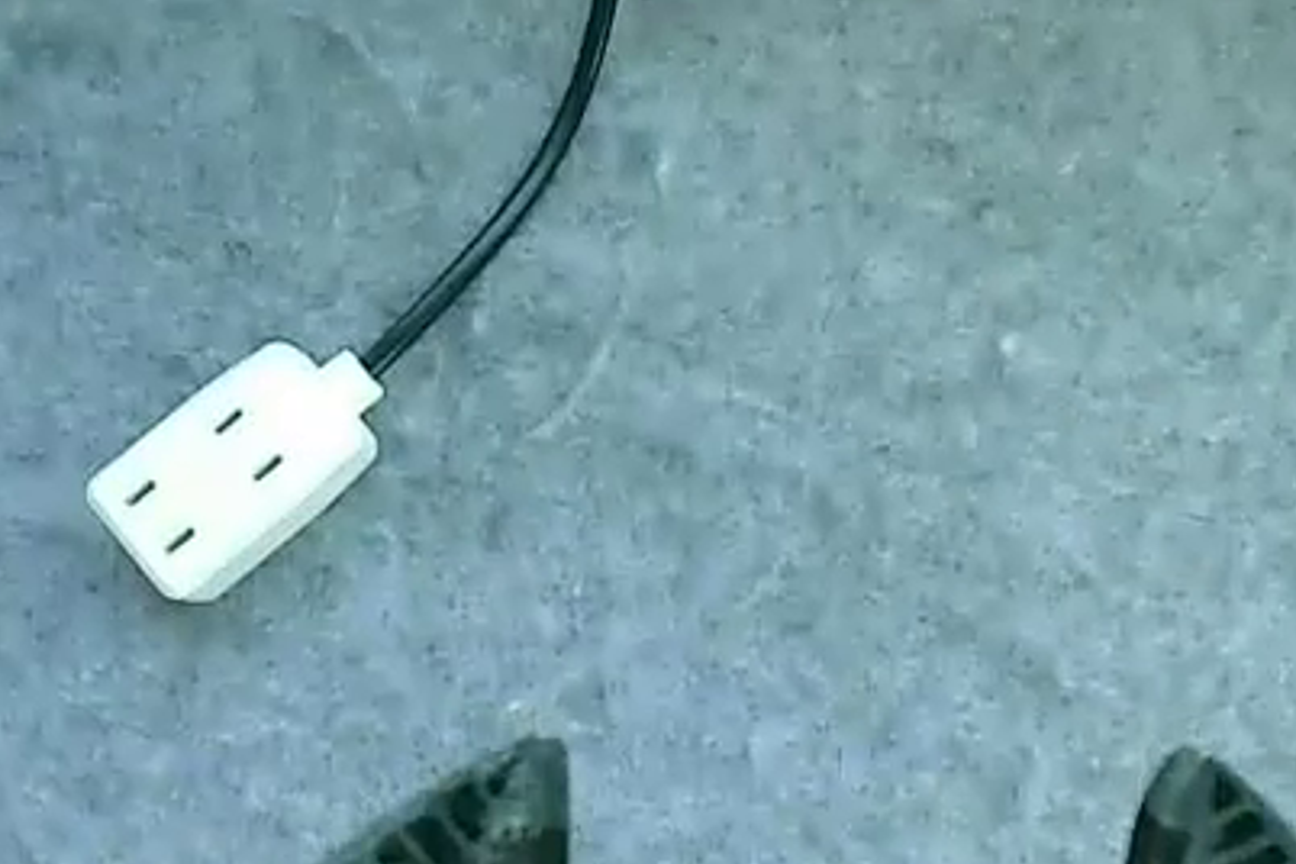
What's the plug at [269, 440]'s width?
(A) 33.3 centimeters
(B) 7.0 centimeters
(C) 3.2 centimeters
(D) 15.3 centimeters
Answer:
C
Sanity check: how long is the plug at [269, 440] really?
(A) 9.8 centimeters
(B) 16.8 centimeters
(C) 28.8 centimeters
(D) 5.7 centimeters
Answer:
D
